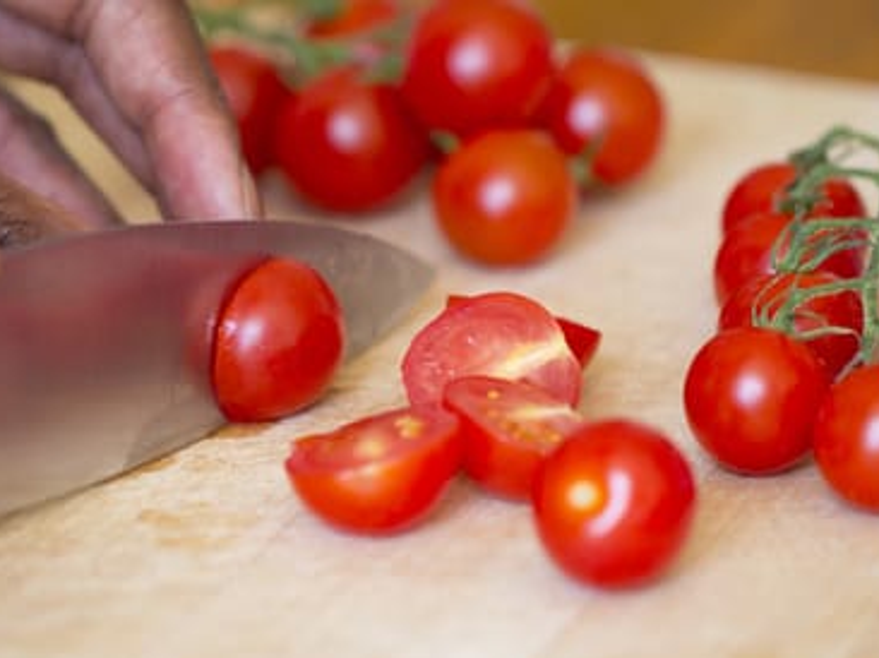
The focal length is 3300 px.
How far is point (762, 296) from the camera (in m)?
0.588
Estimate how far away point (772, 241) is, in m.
0.621
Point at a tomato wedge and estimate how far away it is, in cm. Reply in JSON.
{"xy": [491, 349], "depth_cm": 58.9}
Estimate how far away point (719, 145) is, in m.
0.732
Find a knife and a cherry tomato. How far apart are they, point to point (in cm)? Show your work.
Knife: at (99, 361), depth ≈ 56.9 cm
Cherry tomato: at (378, 469), depth ≈ 55.1 cm
Gap in the image plane ≈ 5.1 cm
Depth gap = 56.9 − 55.1 = 1.8 cm
Total distance = √(gap in the image plane² + depth gap²) = √(5.1² + 1.8²) = 5.4 cm
